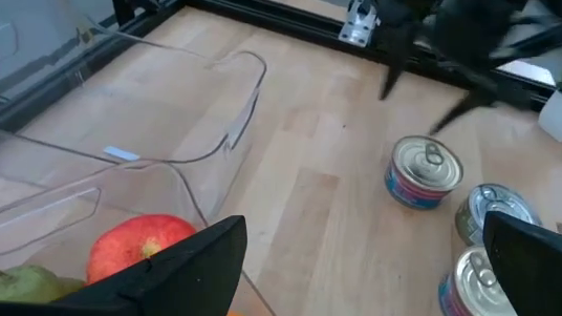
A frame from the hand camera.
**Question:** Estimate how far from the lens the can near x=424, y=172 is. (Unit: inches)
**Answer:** around 14.9 in

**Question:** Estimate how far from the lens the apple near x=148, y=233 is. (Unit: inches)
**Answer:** around 9.0 in

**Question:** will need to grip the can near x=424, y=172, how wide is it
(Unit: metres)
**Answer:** around 0.079 m

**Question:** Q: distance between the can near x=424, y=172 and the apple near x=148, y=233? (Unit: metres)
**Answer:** around 0.275 m

